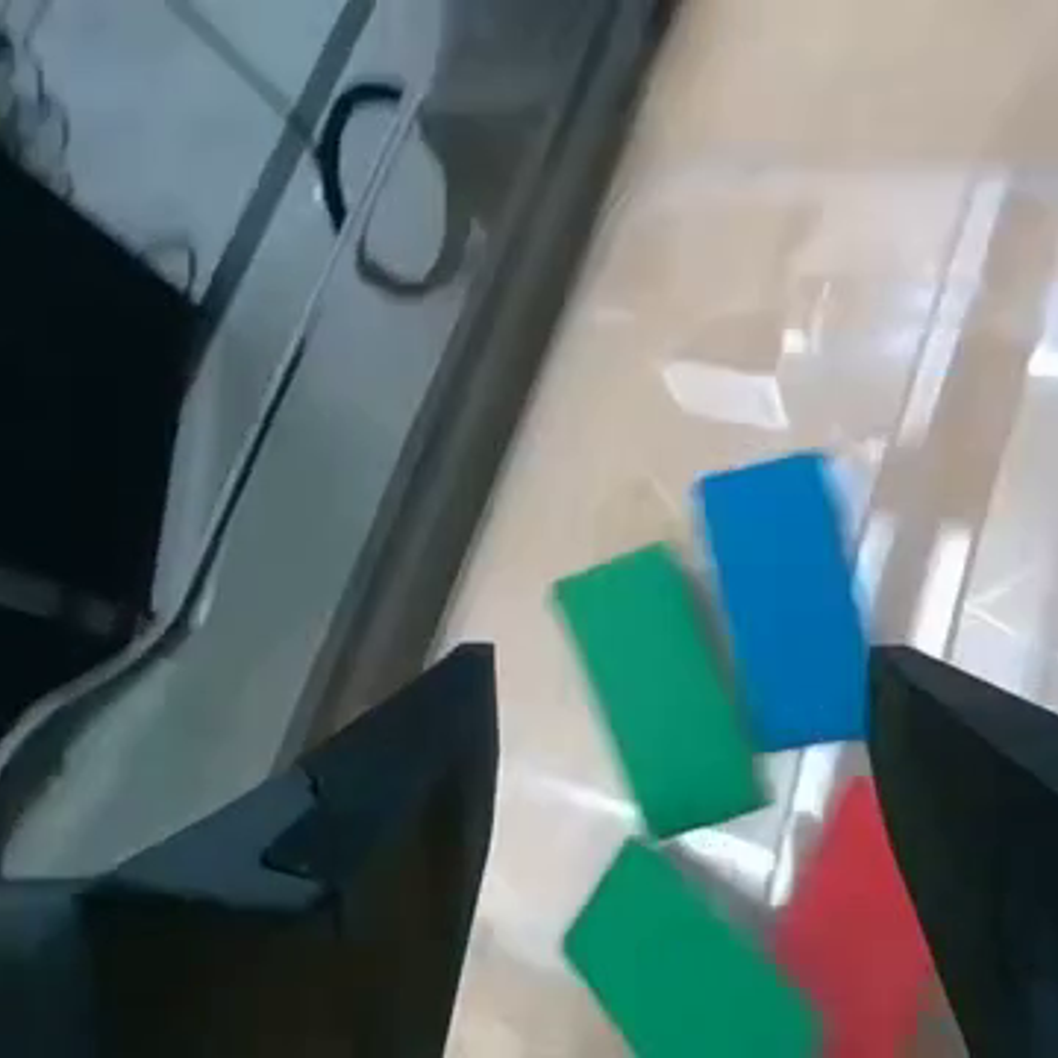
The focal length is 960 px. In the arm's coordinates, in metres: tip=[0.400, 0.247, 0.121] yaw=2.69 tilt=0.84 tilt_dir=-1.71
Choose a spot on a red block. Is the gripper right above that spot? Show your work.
Red block: at (844, 938)
Where the gripper would land: (814, 830)
Offset right in the image ≈ 0.004 m
Offset up in the image ≈ -0.022 m
Image right, in the arm's axes = (cos(yaw), sin(yaw)) = (cos(2.69), sin(2.69)) = (-0.900, 0.436)
Image up, in the arm's axes = (-sin(yaw), cos(yaw)) = (-0.436, -0.900)
Move = offset right × image right + offset up × image up = 0.004 × (-0.900, 0.436) + (-0.022) × (-0.436, -0.900) = (0.006, 0.022) m
Target = tip + move = (0.400, 0.247) + (0.006, 0.022) = (0.406, 0.269) m
Length of the move = √(0.006² + 0.022²) = 0.023 m
Lined up (within 0.02 m)? 0.023 ≥ 0.02, so no
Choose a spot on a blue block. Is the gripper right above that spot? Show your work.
Blue block: at (768, 504)
Where the gripper would land: (814, 830)
Offset right in the image ≈ -0.001 m
Offset up in the image ≈ 0.068 m
Image right, in the arm's axes = (cos(yaw), sin(yaw)) = (cos(2.69), sin(2.69)) = (-0.900, 0.436)
Image up, in the arm's axes = (-sin(yaw), cos(yaw)) = (-0.436, -0.900)
Move = offset right × image right + offset up × image up = -0.001 × (-0.900, 0.436) + 0.068 × (-0.436, -0.900) = (-0.029, -0.062) m
Target = tip + move = (0.400, 0.247) + (-0.029, -0.062) = (0.371, 0.185) m
Length of the move = √((-0.029)² + (-0.062)²) = 0.068 m
Lined up (within 0.02 m)? 0.068 ≥ 0.02, so no
